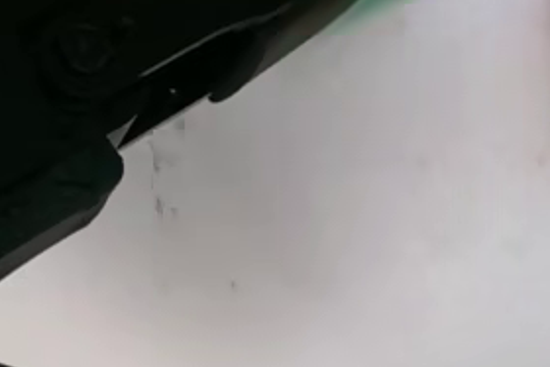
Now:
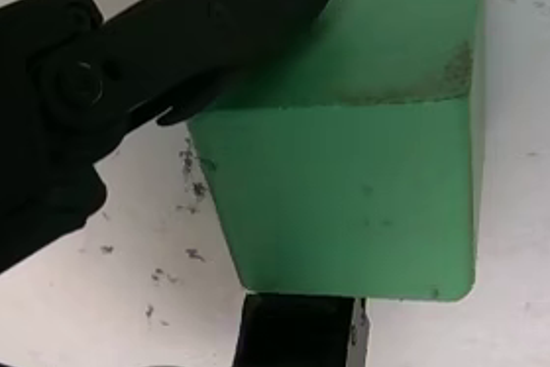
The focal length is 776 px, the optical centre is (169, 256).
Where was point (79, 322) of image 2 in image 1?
[93, 250]
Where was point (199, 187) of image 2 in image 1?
hidden
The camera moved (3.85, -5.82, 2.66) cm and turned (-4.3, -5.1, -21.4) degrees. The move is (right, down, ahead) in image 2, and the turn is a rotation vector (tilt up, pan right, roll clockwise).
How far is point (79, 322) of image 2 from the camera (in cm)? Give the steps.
In image 1: (93, 250)
Lens distortion: small
Without the rotation = (93, 250) rotated by (4.3, 5.1, 21.4) degrees = (179, 178)
Disparity in y = 178 - 322 = -144 px
Pixels from centre = 178 - 256 = -78 px
Depth = (focal length * move down - pixels from centre * move ahead) / disparity = (776 * (-5.82) - (-78) * 2.66) / (-144) = (-4516.32 - (-207.48)) / (-144) = -4308.84 / (-144) = 29.9 cm
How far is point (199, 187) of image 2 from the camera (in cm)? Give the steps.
In image 1: hidden, so can't triangulate
Estimated depth ≈ 22.0 cm
